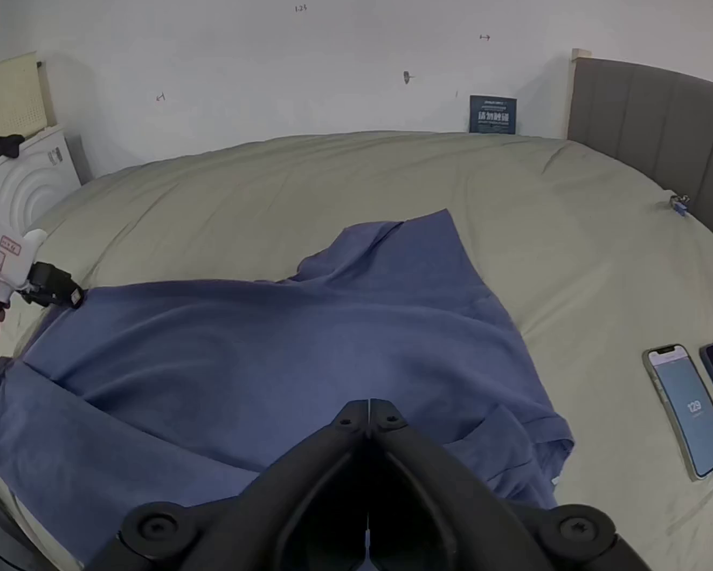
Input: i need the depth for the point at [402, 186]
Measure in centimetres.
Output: 51.3 cm.
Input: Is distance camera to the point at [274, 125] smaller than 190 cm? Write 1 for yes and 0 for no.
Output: 1
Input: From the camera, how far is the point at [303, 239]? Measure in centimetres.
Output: 40.8 cm.
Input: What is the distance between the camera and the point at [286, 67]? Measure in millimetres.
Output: 871 mm.
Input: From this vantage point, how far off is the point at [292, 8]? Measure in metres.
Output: 0.731 m.
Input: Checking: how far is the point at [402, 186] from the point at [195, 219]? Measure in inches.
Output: 14.8 in.
